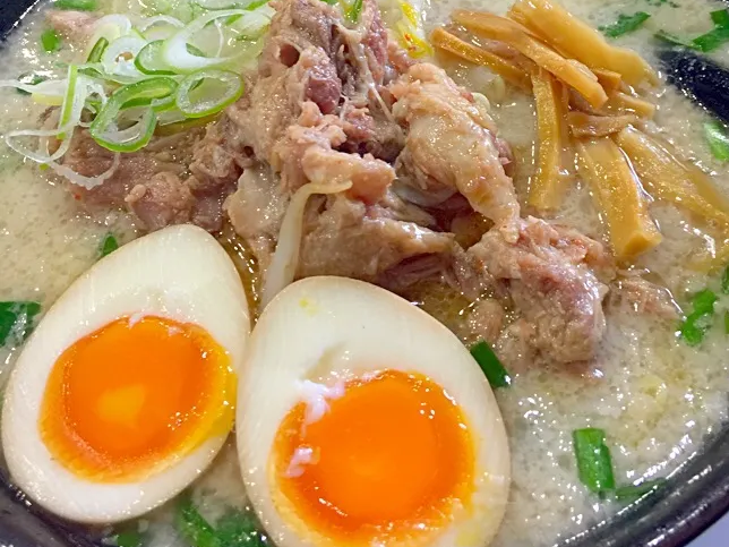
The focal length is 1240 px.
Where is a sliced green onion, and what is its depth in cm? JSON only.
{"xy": [593, 460], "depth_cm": 21.2}
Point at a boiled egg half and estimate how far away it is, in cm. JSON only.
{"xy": [368, 439], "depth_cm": 20.7}
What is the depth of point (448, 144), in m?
0.230
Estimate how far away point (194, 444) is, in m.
0.212
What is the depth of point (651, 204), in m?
0.242
